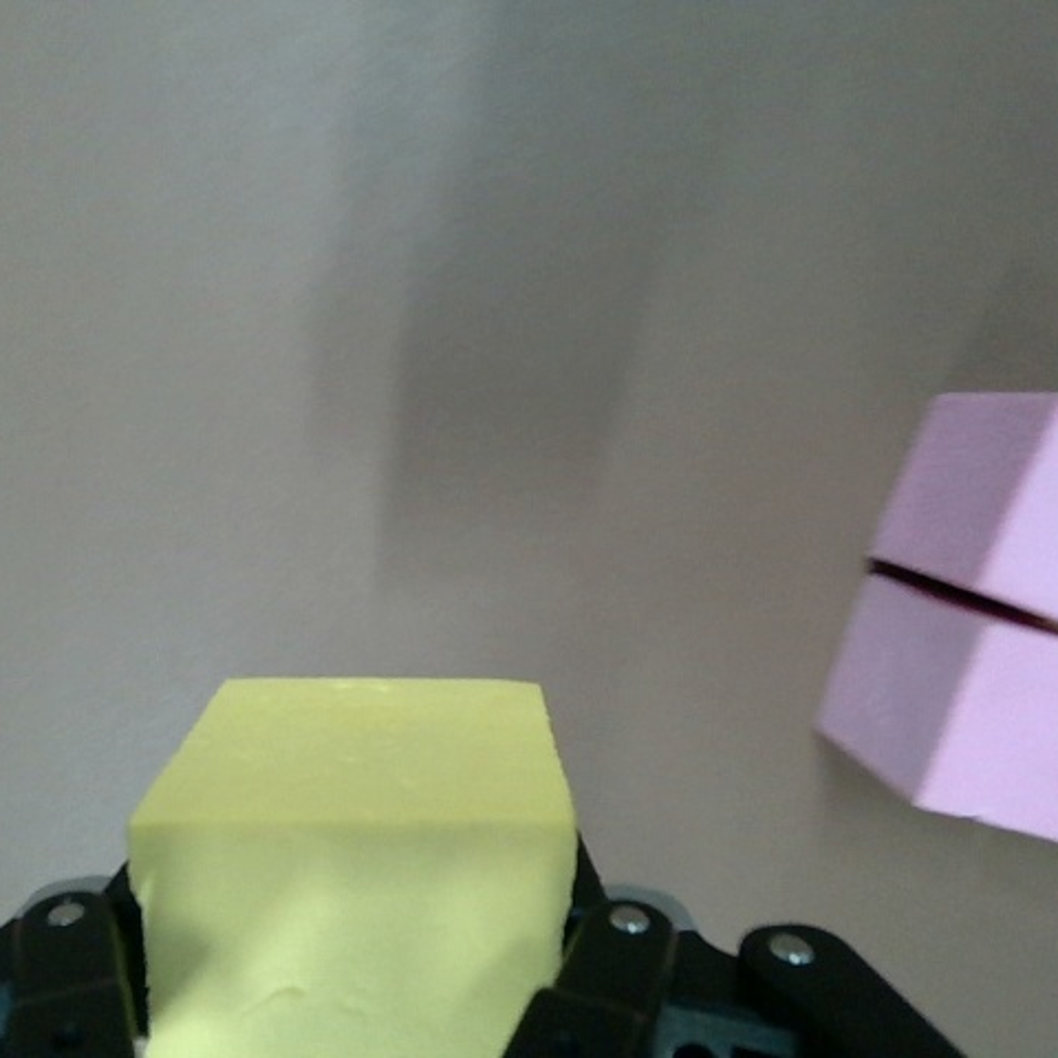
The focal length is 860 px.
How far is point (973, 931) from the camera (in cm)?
33.2
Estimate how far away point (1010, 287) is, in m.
0.287
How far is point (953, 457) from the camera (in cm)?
27.7
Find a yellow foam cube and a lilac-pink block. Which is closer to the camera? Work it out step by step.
Yellow foam cube: pixel (353, 847), depth ≈ 11.3 cm
Lilac-pink block: pixel (1008, 494), depth ≈ 24.8 cm
Depths: 11.3 < 24.8
Answer: yellow foam cube
